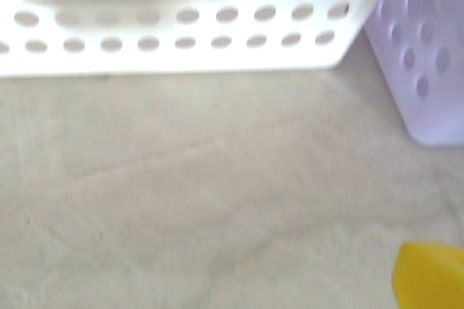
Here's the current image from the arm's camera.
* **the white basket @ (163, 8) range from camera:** 15 centimeters.
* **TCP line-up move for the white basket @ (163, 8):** Left: 1 centimeter / up: 4 centimeters.
